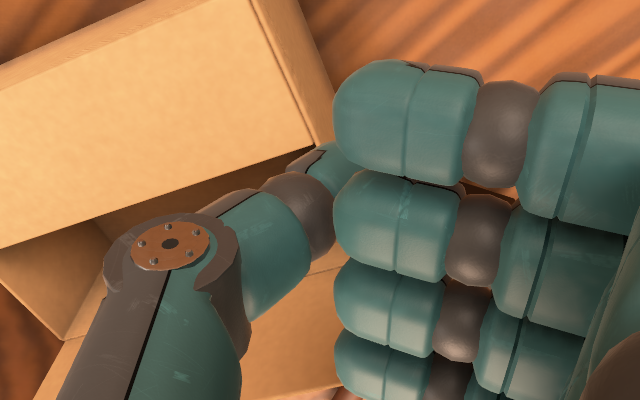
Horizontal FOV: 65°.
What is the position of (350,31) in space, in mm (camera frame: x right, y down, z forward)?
(19, -105, 312)

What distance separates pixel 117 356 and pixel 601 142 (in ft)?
0.309

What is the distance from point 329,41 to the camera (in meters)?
0.316

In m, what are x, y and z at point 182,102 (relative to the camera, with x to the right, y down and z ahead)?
(-0.064, -0.045, 0.233)

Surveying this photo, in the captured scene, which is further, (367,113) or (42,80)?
(42,80)

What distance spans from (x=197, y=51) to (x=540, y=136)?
16.7 centimetres

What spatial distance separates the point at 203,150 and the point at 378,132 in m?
0.158

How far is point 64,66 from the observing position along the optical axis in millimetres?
225

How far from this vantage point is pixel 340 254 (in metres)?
0.298

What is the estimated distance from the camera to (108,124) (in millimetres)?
241

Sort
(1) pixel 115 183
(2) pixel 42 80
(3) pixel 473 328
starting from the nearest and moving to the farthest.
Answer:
1. (3) pixel 473 328
2. (2) pixel 42 80
3. (1) pixel 115 183

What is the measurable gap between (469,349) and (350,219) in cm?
4.6

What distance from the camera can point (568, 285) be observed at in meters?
0.104

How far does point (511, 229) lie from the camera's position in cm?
11.0

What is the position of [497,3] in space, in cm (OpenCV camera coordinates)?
(10.6, -11.7, 30.0)

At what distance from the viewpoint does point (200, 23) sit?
212 mm

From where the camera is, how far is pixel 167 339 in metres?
0.096

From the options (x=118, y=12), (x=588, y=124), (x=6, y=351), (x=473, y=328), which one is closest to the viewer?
(x=588, y=124)

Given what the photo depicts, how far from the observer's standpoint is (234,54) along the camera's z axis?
21.9cm

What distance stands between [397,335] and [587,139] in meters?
0.073

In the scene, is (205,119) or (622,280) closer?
(622,280)

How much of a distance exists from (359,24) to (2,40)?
8.97 inches
